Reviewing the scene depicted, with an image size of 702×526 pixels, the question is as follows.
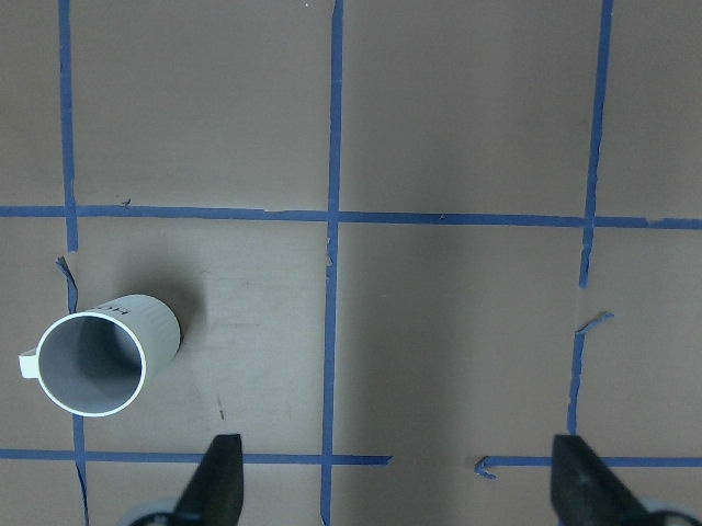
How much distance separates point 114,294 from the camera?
47.6 centimetres

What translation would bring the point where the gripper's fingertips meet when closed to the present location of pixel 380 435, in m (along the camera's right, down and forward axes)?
(0.013, 0.109, 0.337)

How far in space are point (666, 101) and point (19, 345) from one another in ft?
2.118

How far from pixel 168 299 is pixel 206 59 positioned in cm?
22.1

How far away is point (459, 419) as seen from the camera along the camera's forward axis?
49.7 centimetres

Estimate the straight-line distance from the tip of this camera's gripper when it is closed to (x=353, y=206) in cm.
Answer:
32.9

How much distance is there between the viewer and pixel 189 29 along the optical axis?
17.63 inches

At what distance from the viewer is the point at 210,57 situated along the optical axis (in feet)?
1.480

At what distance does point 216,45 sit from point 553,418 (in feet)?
1.545

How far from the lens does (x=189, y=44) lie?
44.9 cm

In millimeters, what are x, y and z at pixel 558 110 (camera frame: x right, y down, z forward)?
(187, -142, 464)

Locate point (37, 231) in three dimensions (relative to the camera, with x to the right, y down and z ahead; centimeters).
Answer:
(-29.1, -3.1, 46.7)

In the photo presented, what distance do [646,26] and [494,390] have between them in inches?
14.28

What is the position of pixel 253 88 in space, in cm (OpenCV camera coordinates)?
(-8.9, -15.8, 45.5)

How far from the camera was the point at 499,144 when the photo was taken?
18.36 inches

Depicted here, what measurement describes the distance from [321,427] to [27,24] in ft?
1.484

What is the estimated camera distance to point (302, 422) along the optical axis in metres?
0.494

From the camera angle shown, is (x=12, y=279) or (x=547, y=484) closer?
(x=12, y=279)

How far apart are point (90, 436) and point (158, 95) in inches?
13.00

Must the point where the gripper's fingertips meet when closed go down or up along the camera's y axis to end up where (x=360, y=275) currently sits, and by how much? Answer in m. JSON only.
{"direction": "up", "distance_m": 0.048}

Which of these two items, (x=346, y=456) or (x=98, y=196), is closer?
(x=98, y=196)

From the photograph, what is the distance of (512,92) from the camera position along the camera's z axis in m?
0.461

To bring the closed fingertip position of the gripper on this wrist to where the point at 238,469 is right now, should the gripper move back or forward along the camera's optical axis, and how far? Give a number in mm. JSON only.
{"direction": "back", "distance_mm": 21}

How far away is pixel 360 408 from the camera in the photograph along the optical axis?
1.618 feet
